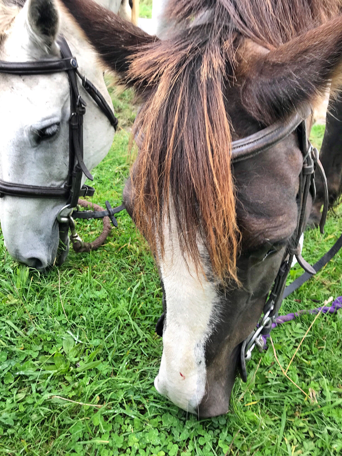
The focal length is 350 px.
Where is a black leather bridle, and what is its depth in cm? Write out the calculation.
Position in the image: (292, 247)
Edge pixels: (244, 380), (303, 108)
Size in the image = √((303 − 244)² + (380 − 108)²) = 278 px
True size ≈ 47.2 cm
Depth = focal length × true size ÷ size in the image = 350 × 47.2 ÷ 278 = 59.4 cm
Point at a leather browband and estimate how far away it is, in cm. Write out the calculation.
Position in the image: (266, 137)
Edge pixels: (231, 157), (310, 112)
Size in the image = √((310 − 231)² + (157 − 112)²) = 91 px
True size ≈ 12.4 cm
Depth = focal length × true size ÷ size in the image = 350 × 12.4 ÷ 91 = 47.7 cm
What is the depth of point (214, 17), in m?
0.533
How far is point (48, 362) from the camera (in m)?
0.866
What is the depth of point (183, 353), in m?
0.556
